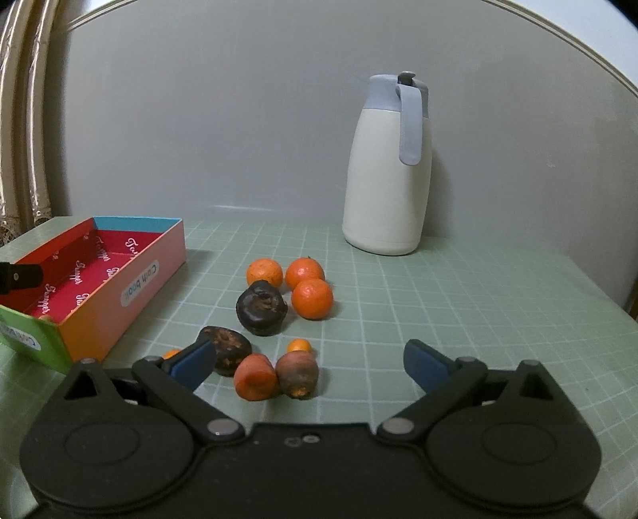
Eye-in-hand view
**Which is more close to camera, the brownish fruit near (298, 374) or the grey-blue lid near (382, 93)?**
The brownish fruit

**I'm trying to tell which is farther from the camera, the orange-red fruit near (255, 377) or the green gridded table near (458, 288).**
The green gridded table

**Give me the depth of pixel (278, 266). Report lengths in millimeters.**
313 mm

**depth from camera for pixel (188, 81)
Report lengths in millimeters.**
454 mm

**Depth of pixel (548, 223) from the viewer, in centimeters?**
49.8 cm

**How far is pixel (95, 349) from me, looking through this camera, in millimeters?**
188 mm

